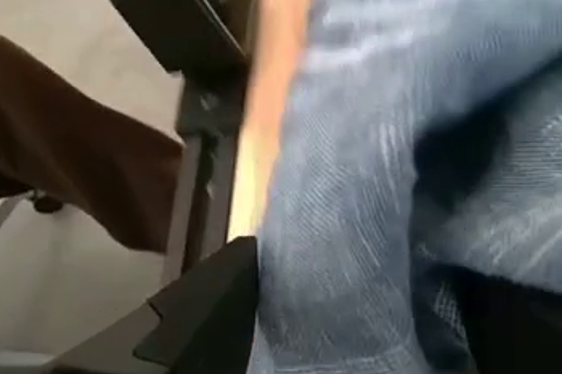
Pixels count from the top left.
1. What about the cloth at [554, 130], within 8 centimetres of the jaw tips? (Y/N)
Y
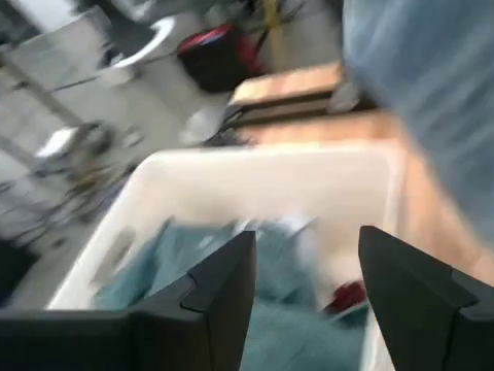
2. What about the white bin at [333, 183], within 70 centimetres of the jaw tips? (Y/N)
Y
